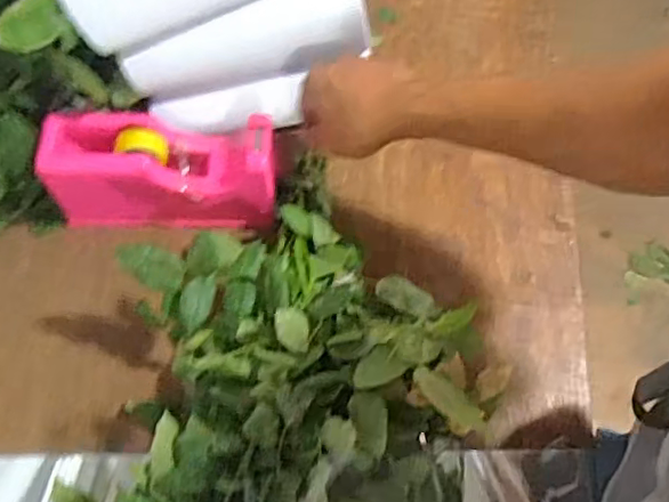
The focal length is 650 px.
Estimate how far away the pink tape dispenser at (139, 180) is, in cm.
59.3
